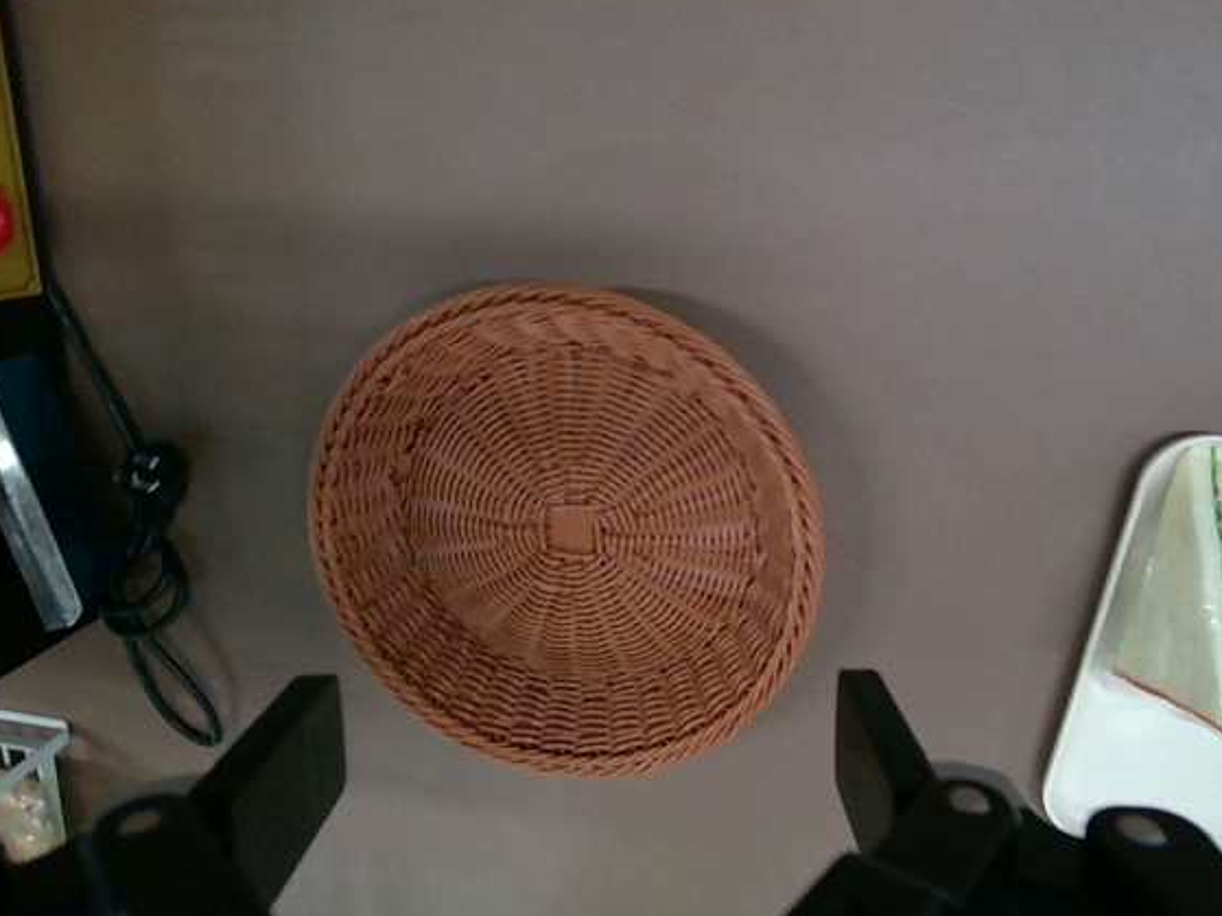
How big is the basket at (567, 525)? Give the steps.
True size ≈ 28.9 cm
Edge pixels: (311, 530), (820, 530)
Size in pixels = 820 − 311 = 509 px
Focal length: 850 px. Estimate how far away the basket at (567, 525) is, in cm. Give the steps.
Depth = focal length × true size ÷ size in pixels = 850 × 28.9 ÷ 509 = 48.3 cm
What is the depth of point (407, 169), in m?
0.479
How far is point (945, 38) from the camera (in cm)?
41.9
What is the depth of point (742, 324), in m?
0.473
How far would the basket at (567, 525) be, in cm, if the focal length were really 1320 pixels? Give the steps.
Depth = focal length × true size ÷ size in pixels = 1320 × 28.9 ÷ 509 = 74.9 cm
